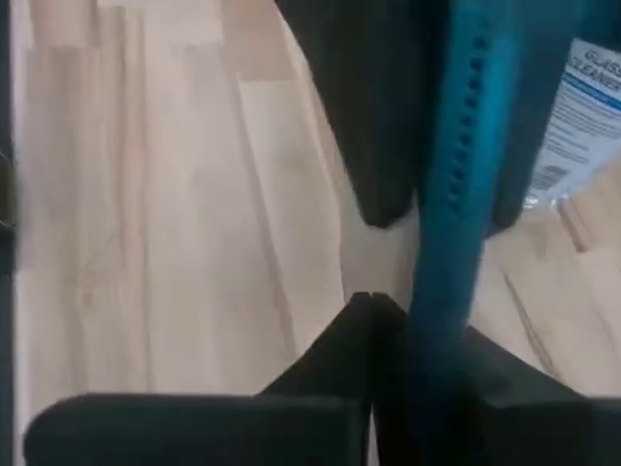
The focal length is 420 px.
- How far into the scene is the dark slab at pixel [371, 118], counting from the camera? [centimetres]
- That's 6.6 cm.
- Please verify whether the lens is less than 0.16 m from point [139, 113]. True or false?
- false
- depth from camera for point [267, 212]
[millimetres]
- 270 mm from the camera.
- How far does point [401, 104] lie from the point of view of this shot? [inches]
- I'd estimate 2.5 in.
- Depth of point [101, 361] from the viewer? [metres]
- 0.225 m, roughly.
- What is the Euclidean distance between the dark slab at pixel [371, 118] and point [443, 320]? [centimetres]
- Roughly 3.3 cm.
